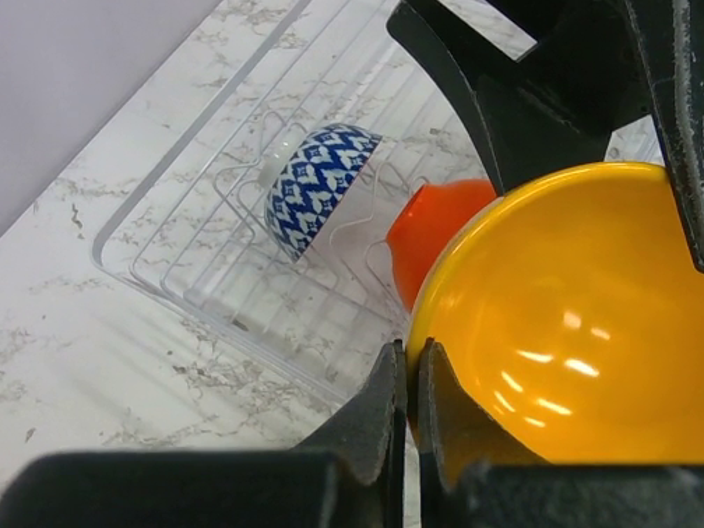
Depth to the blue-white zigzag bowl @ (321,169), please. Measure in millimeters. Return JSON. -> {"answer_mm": 362}
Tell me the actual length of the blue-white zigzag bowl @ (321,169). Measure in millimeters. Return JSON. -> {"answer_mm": 97}
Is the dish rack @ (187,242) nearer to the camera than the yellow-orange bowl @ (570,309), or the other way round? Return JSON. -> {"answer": "yellow-orange bowl"}
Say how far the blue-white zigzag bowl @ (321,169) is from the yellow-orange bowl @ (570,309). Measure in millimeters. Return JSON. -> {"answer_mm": 229}
